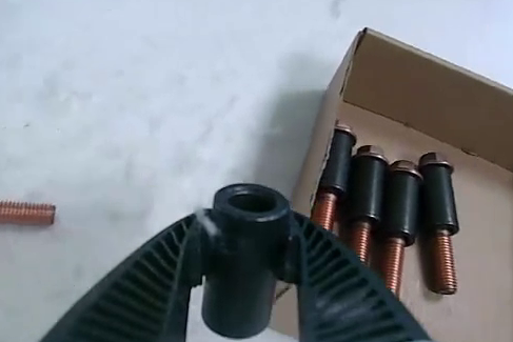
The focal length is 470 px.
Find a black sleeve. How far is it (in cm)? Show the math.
Location: (240, 283)
Edge pixels: (247, 184), (252, 335)
Size in pixels = √((252 − 247)² + (335 − 184)²) = 151 px
Physical size ≈ 4.3 cm
Depth = focal length × physical size / size in pixels = 470 × 4.3 / 151 = 13.4 cm
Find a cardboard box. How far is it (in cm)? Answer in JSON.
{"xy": [449, 95], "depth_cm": 25.7}
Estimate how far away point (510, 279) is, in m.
0.24
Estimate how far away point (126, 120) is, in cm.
23.8
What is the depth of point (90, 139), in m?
0.23
